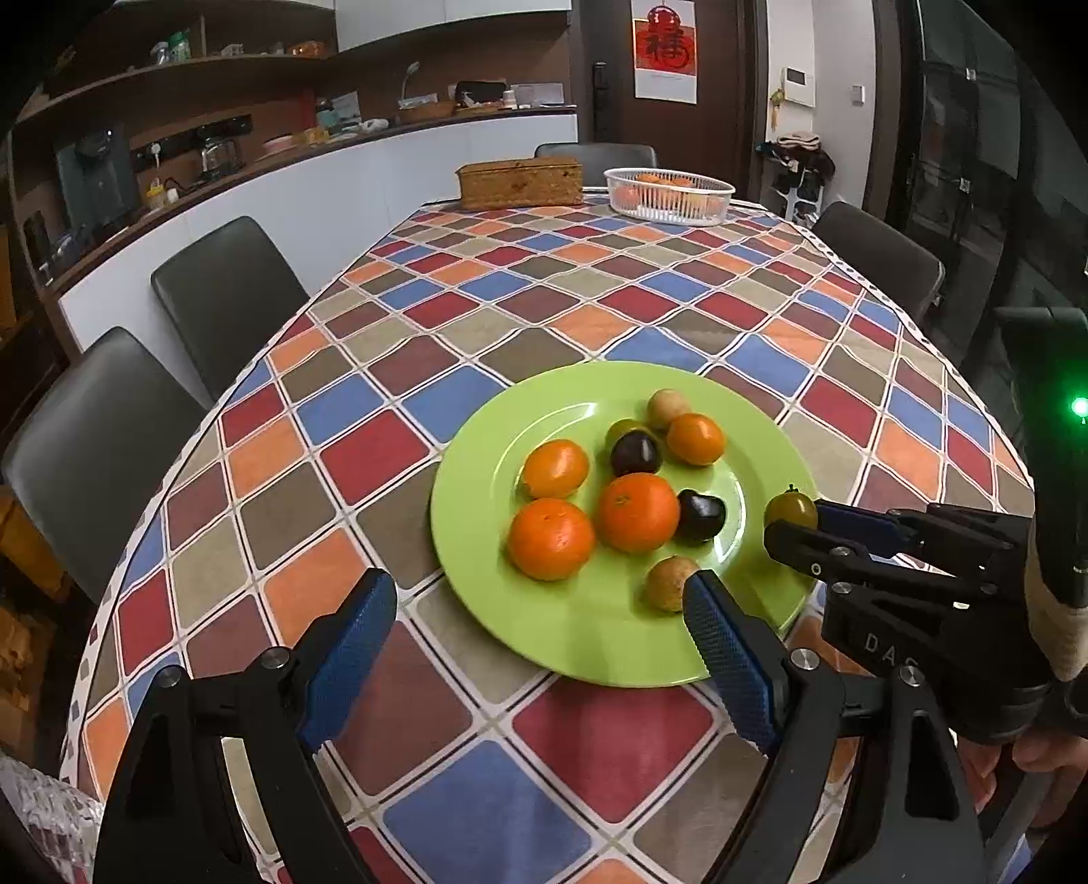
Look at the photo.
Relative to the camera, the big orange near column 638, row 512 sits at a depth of 18.9 centimetres.
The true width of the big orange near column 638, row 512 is 4.1 centimetres.
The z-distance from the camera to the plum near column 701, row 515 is 19.9 centimetres.
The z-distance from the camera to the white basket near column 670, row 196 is 62.2 centimetres.
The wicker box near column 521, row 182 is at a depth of 70.8 centimetres.
